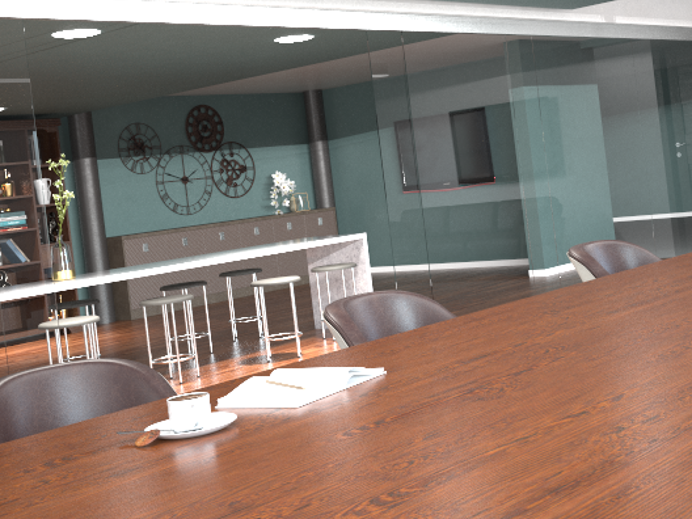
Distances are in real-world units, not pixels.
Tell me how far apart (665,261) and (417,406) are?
2.00 m

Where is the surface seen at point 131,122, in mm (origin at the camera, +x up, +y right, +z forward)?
(1420, -2198, 12191)

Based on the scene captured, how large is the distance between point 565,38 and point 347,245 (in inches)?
89.3

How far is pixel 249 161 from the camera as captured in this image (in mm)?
13316

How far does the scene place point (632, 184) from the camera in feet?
26.5

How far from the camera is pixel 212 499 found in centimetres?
147

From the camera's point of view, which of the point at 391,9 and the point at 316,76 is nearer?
the point at 391,9

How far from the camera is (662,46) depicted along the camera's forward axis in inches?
335

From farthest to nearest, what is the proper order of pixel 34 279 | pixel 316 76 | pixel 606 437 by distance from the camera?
pixel 316 76, pixel 34 279, pixel 606 437

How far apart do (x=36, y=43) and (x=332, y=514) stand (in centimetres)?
563

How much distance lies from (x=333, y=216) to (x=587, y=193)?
6.25 meters

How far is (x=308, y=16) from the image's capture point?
583 centimetres

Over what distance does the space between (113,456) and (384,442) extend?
43 centimetres

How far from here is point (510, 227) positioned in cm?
702

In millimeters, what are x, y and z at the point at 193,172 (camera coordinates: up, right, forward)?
(946, -1634, 12713)

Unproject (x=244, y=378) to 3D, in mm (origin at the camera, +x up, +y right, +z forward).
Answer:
(-237, -202, 2400)

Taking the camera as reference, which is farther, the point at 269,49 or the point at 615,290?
the point at 269,49

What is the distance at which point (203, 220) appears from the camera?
505 inches

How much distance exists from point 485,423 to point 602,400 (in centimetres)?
19

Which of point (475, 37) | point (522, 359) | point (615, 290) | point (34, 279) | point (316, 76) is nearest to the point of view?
point (522, 359)

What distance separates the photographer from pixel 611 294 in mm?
2981

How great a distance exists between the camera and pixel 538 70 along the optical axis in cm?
731
